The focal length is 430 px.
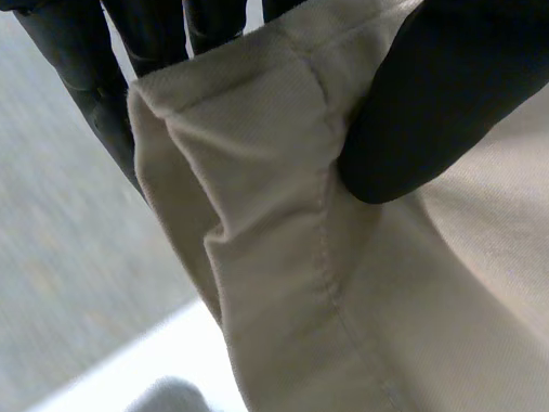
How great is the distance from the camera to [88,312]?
0.590 meters

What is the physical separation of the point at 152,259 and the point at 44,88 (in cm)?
26.3

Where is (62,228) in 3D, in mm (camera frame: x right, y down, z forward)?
(-282, 30, 563)

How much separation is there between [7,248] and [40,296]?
0.249ft

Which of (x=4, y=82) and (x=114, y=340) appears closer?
(x=4, y=82)

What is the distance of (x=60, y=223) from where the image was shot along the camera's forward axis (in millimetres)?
561

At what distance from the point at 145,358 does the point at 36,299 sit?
16.5 centimetres

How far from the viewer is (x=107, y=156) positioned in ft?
1.888

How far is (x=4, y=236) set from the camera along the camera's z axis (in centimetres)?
53.7

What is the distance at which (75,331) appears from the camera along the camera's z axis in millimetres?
585

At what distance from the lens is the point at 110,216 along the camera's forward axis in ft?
1.920

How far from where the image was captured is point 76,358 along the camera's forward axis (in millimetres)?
591

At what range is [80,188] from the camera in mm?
566

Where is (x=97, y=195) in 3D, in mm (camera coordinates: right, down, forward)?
(-239, -14, 576)

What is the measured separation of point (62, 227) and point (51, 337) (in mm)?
155

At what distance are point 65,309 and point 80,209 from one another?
0.140 m

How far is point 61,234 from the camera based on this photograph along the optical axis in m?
0.563

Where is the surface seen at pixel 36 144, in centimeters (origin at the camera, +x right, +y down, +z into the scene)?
(-30.1, -7.7, 53.9)

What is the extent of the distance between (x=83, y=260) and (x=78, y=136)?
167 millimetres
